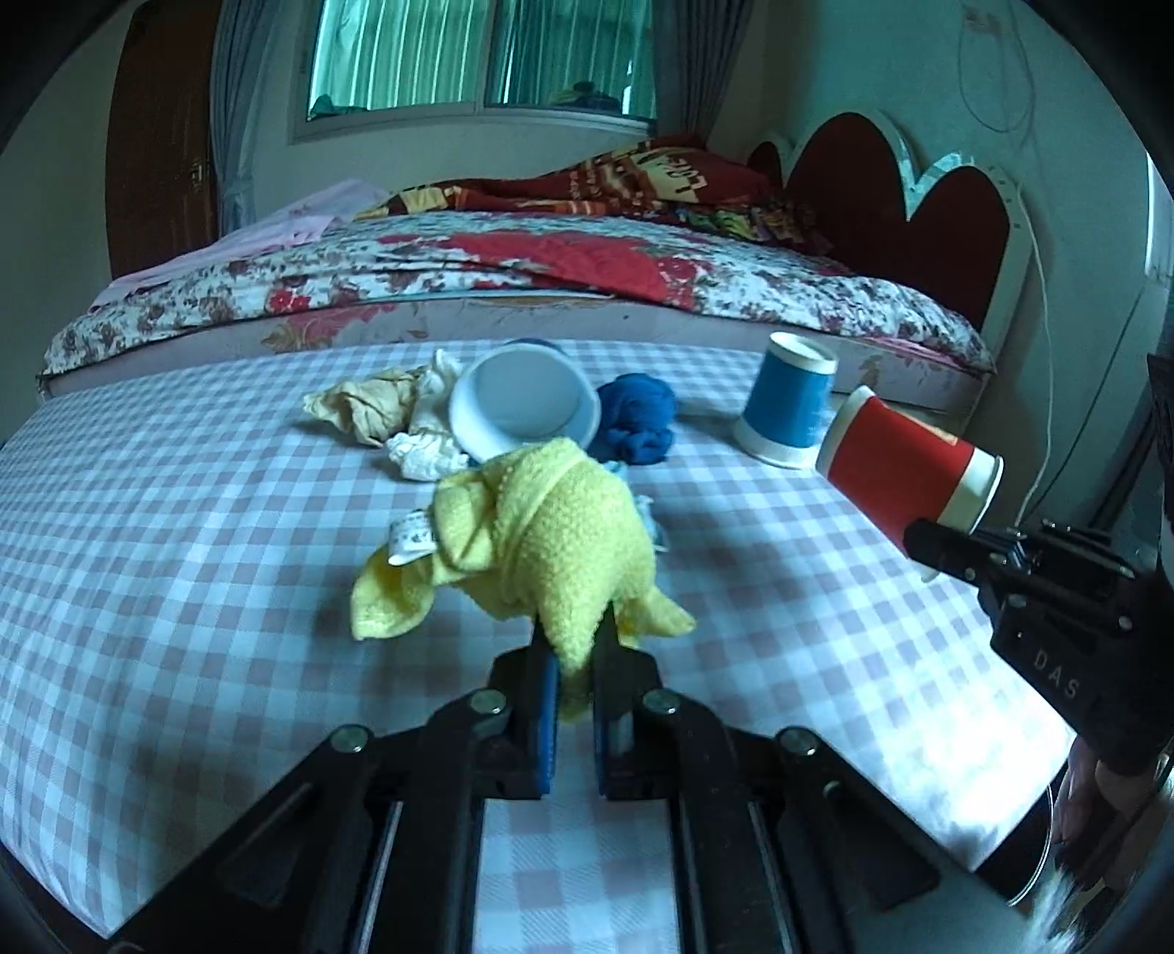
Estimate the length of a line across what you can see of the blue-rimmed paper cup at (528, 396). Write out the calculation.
Physical span ≈ 8.5 cm
Edges: (448, 408), (593, 387)
Span in the image = sqrt((593 - 448)^2 + (408 - 387)^2) = 147 px
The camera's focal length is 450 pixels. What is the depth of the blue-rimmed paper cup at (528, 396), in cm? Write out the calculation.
Depth = focal length * physical span / span in the image = 450 * 8.5 / 147 = 26.0 cm
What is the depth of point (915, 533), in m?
0.144
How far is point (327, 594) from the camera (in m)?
0.193
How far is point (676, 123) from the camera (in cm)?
135.1
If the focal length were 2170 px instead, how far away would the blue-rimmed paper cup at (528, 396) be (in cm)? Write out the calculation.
Depth = focal length * physical span / span in the image = 2170 * 8.5 / 147 = 125.5 cm
